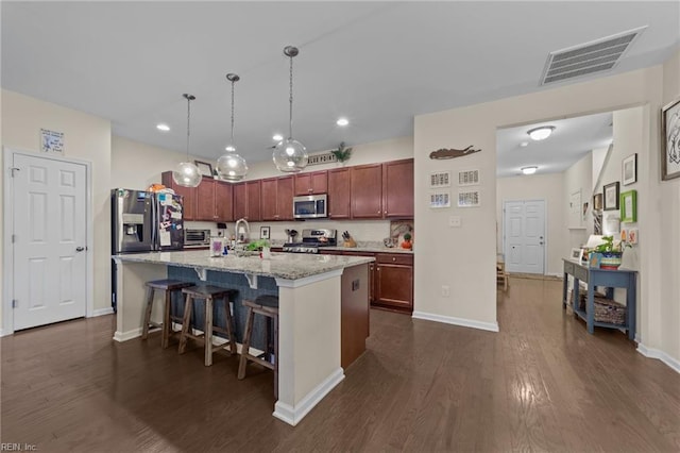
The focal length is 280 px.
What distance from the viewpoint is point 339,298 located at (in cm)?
221

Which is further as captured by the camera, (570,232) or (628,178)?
(570,232)

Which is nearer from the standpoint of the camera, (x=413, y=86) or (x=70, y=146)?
(x=413, y=86)

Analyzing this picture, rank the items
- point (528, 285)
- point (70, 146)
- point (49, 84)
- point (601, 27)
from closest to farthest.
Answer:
1. point (601, 27)
2. point (49, 84)
3. point (70, 146)
4. point (528, 285)

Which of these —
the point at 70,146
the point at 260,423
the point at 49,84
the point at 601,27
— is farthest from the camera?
the point at 70,146

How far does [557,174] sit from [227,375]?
8333mm

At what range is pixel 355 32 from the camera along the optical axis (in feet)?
7.02

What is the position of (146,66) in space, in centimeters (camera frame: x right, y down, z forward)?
(-180, -149, 258)

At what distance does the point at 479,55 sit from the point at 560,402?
2.77 meters

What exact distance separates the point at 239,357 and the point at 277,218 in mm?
3409

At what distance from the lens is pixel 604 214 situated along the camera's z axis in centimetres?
396

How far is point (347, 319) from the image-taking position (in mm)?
2418

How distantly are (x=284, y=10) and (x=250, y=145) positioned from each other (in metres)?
3.33

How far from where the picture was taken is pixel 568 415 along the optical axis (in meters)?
1.76

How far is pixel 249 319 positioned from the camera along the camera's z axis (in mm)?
2174

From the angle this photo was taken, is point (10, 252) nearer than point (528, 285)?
Yes

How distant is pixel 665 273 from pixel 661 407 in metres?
1.35

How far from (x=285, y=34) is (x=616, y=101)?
323 centimetres

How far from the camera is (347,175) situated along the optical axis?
15.9 feet

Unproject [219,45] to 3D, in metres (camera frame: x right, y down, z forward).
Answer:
(-0.99, -1.49, 2.28)

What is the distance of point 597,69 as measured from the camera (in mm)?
2641

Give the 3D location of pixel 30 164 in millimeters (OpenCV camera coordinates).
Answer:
(-3640, -730, 3268)

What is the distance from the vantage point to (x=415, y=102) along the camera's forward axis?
3359mm
